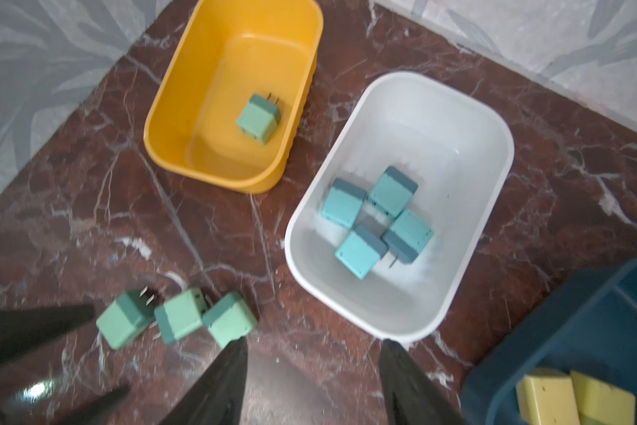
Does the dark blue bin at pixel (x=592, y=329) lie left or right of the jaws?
right
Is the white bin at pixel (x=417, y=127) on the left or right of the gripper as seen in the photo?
right
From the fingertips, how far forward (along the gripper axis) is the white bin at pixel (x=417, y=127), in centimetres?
26 cm
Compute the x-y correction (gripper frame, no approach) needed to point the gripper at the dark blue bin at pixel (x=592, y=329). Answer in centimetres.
right by 30 cm, down by 13 cm
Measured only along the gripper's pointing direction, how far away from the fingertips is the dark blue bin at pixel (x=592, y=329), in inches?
5 in
